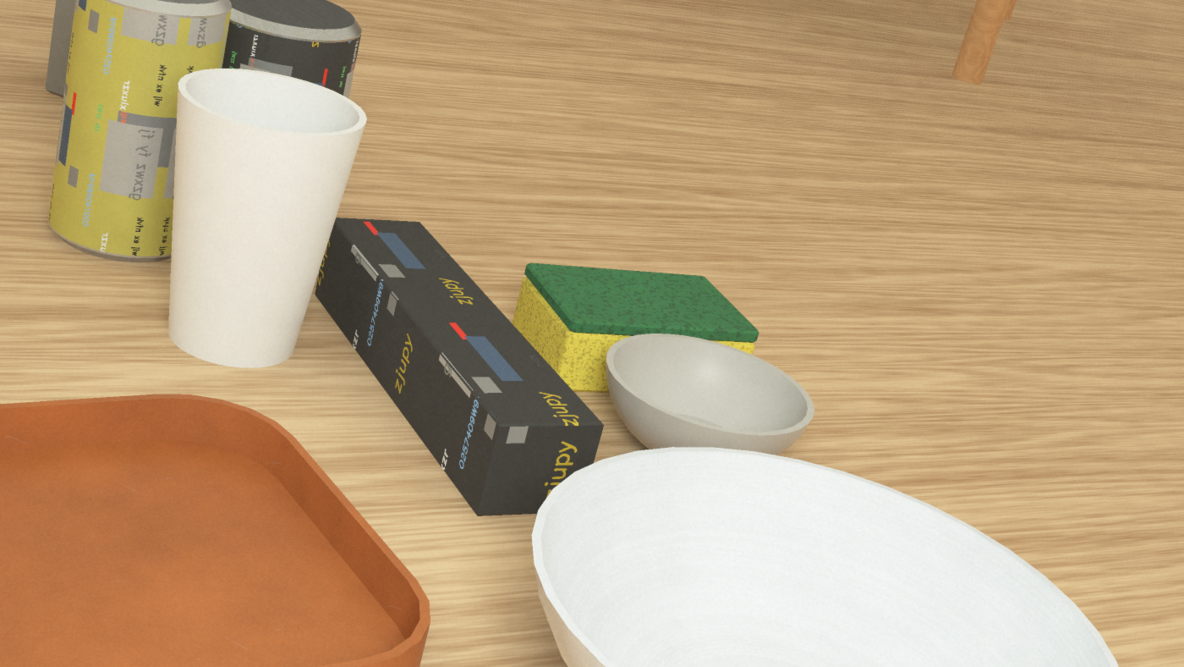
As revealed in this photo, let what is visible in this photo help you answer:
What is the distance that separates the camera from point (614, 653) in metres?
0.579

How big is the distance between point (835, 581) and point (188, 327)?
284 mm

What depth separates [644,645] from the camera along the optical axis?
595 mm

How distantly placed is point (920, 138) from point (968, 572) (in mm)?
776

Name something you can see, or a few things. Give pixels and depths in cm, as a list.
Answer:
- sponge (616, 311): 78.4 cm
- box (455, 366): 68.1 cm

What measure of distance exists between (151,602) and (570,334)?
262mm

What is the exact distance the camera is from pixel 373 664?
0.524 m

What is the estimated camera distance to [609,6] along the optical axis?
1.512 metres

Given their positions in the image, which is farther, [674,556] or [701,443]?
[701,443]

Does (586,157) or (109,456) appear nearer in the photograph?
(109,456)

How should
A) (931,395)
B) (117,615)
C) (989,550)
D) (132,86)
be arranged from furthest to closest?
(931,395), (132,86), (989,550), (117,615)

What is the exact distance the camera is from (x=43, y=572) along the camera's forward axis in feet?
1.824

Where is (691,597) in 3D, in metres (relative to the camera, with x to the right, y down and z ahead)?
(0.035, 0.093, 0.620)

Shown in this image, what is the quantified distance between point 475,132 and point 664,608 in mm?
540

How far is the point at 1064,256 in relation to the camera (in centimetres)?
115.8

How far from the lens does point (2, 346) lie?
69.2cm

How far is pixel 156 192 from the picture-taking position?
779 millimetres

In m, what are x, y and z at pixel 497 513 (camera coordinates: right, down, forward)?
(-0.036, 0.068, 0.663)
